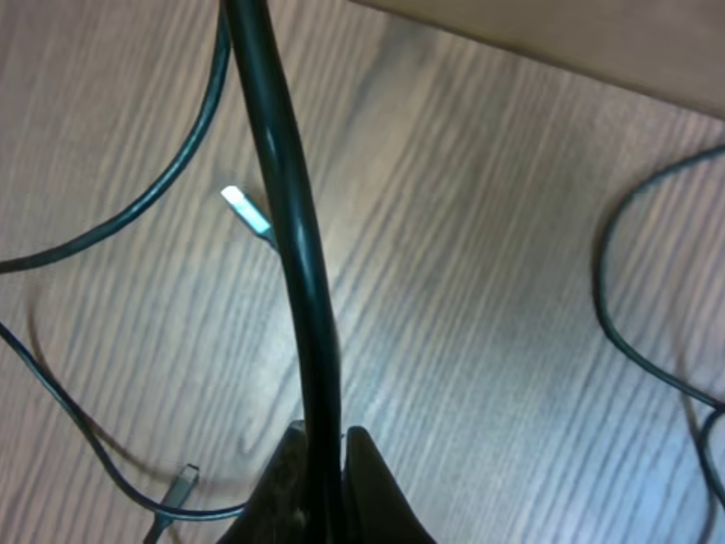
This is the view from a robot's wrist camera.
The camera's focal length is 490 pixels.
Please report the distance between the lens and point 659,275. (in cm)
26.7 centimeters
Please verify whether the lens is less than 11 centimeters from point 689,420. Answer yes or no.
no
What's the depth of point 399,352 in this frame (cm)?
27.3 centimeters
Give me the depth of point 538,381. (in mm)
272 millimeters
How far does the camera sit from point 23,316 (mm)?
278 millimeters
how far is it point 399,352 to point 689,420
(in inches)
6.3 inches
